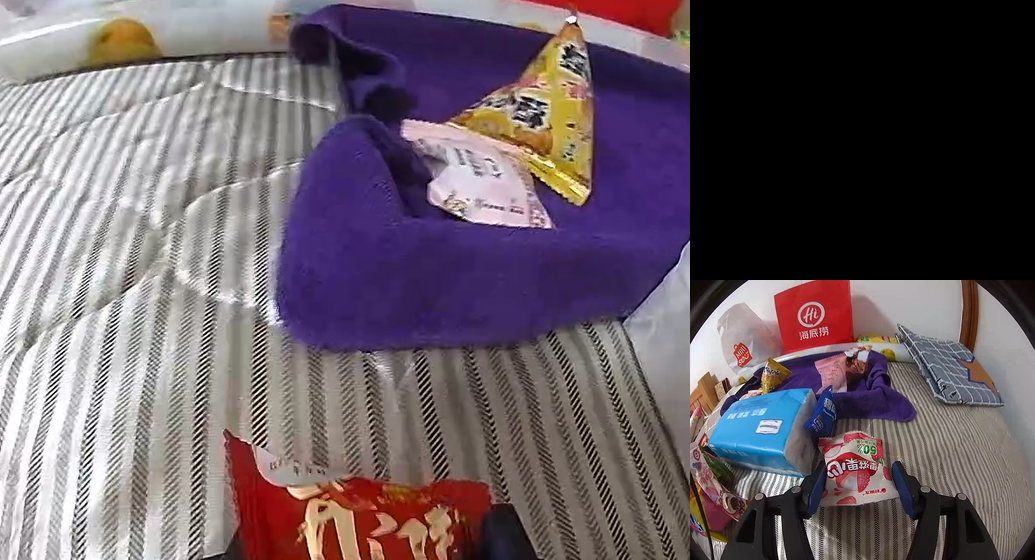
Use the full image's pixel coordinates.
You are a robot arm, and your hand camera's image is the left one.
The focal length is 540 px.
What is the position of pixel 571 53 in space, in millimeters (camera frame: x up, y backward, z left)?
(105, -210, -97)

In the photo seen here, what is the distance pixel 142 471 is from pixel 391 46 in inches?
9.88

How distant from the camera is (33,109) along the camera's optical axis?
262 mm

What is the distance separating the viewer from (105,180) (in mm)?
213

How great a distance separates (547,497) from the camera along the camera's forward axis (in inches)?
4.98

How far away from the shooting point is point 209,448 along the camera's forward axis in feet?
0.43

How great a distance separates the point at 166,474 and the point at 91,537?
0.085 ft

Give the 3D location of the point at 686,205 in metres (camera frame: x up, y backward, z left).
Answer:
(0.046, -0.235, -0.173)

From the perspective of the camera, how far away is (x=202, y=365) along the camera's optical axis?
0.489 feet

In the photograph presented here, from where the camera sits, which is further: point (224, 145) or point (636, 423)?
point (224, 145)

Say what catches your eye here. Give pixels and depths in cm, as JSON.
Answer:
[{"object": "purple towel", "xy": [458, 276], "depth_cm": 14.4}, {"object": "yellow triangular packet", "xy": [544, 119], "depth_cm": 21.6}]

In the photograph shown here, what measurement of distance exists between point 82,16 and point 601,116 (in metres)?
0.31

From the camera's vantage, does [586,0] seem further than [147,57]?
Yes

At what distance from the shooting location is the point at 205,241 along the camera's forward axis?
18.8 cm

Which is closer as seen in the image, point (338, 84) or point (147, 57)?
point (338, 84)

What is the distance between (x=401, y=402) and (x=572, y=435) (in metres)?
0.05

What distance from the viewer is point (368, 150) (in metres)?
0.16

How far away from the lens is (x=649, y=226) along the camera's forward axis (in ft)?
0.71
